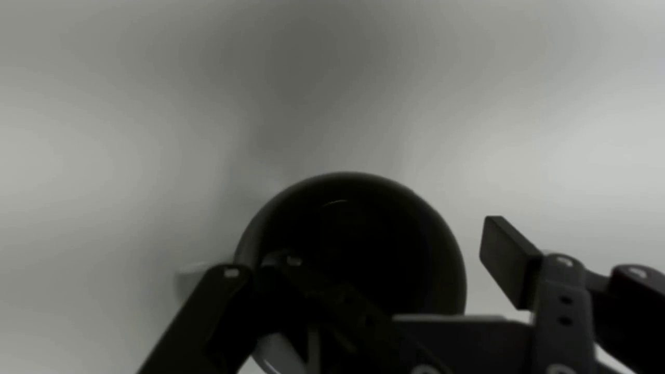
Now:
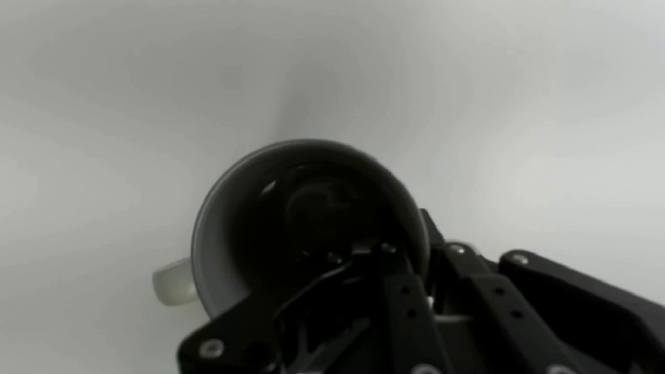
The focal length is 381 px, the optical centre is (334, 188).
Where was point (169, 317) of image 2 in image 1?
hidden
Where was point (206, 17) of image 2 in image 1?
[411, 44]
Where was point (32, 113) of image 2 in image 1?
[223, 136]
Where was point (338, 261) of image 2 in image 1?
on the gripper
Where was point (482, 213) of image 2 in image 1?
out of view
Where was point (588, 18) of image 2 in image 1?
out of view
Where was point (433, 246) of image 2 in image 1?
on the gripper
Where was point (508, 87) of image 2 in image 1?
out of view
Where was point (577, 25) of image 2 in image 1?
out of view
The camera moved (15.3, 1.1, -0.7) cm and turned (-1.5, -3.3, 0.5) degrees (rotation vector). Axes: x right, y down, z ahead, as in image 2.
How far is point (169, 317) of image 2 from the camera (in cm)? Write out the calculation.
Match in image 1: hidden, so can't triangulate
Estimated depth ≈ 27.1 cm
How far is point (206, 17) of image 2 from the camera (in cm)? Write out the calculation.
Match in image 1: (411, 44)
Lens distortion: small
Without the rotation = (411, 44) rotated by (1.5, 3.3, -0.5) degrees = (434, 30)
Shift in x = 434 − 206 = 228 px
Pixels from centre = 434 − 334 = 100 px
Depth = (focal length × move right − pixels from centre × move ahead) ÷ shift = (381 × 15.3 − 100 × (-0.7)) ÷ 228 = (5829.3 − (-70)) ÷ 228 = 5899.3 ÷ 228 = 25.9 cm
